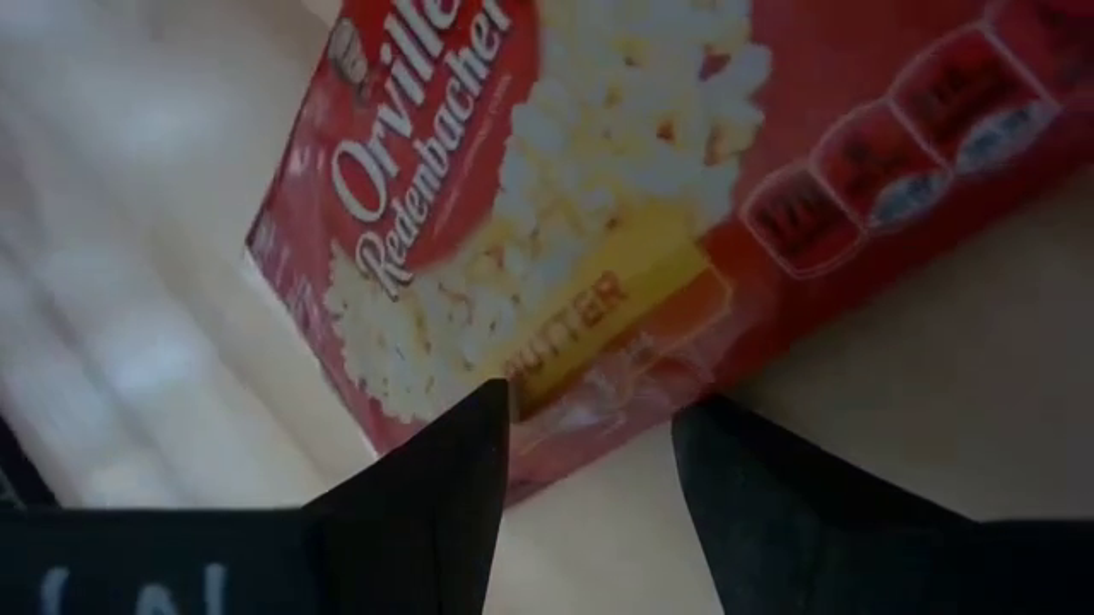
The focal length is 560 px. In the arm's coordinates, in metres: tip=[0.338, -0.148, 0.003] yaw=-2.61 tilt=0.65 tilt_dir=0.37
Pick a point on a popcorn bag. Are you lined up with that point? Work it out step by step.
Popcorn bag: pixel (602, 187)
Where the gripper would land if it went straight down: (619, 398)
Gap right in the image ≈ 0.000 m
Gap up in the image ≈ 0.043 m
Image right, in the arm's axes = (cos(yaw), sin(yaw)) = (cos(-2.61), sin(-2.61)) = (-0.862, -0.507)
Image up, in the arm's axes = (-sin(yaw), cos(yaw)) = (0.507, -0.862)
Move = gap right × image right + gap up × image up = 0.000 × (-0.862, -0.507) + 0.043 × (0.507, -0.862) = (0.022, -0.037) m
Target = tip + move = (0.338, -0.148) + (0.022, -0.037) = (0.360, -0.185) m
Distance to move = √(0.022² + (-0.037)²) = 0.043 m
Lined up (within 0.02 m)? 0.043 ≥ 0.02, so no
